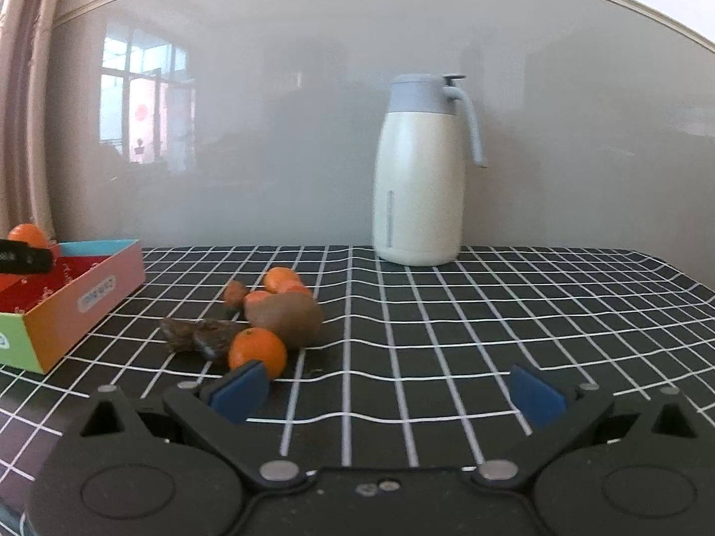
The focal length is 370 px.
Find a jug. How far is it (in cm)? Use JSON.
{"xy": [419, 177], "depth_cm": 46.0}
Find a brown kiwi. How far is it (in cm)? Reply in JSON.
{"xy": [294, 317], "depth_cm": 28.2}
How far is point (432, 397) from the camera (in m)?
0.246
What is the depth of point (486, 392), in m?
0.251
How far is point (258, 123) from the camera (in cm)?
53.4
